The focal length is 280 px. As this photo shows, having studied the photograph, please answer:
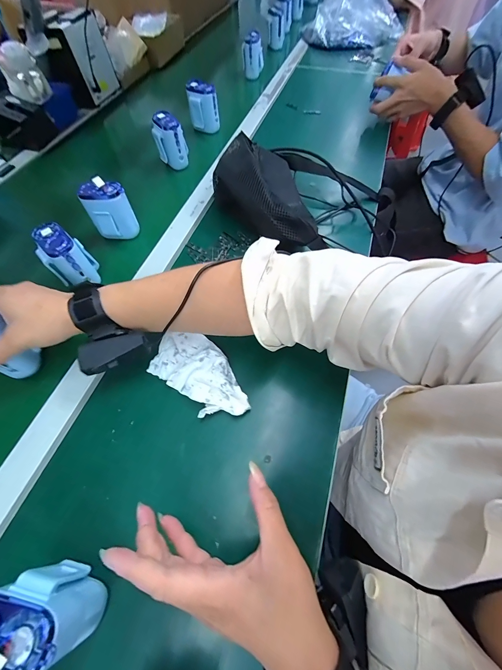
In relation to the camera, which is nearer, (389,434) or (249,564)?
(249,564)

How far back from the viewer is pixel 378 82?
0.598m

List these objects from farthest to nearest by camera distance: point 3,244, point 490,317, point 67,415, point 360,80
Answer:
point 360,80
point 3,244
point 67,415
point 490,317

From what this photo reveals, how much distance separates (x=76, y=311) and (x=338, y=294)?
0.851 feet

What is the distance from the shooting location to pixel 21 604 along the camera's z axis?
187 mm

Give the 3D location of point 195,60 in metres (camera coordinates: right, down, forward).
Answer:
(-0.217, -1.073, 1.076)

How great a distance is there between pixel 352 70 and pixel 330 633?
4.071ft

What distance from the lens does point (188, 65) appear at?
3.411 ft

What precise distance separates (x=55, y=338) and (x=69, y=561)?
0.210 m

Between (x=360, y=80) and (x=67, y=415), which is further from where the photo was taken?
(x=360, y=80)

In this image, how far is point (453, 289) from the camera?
0.189 meters

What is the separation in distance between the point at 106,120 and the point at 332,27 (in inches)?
30.97

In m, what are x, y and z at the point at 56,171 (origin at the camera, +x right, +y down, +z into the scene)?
(-0.483, -0.406, 0.684)

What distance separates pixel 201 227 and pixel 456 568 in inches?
20.21

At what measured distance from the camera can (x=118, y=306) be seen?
0.285m

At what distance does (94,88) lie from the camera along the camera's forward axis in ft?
2.280

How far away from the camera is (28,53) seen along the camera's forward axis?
58.5 centimetres

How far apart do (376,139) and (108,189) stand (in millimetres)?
607

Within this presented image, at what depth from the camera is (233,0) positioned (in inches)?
48.49

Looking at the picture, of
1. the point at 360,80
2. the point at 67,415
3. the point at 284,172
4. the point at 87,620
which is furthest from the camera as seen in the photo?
the point at 360,80

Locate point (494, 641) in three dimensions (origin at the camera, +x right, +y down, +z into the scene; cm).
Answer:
(14.6, 18.4, 16.5)

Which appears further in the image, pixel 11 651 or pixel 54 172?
pixel 54 172

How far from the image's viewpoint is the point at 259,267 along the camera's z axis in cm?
25.5
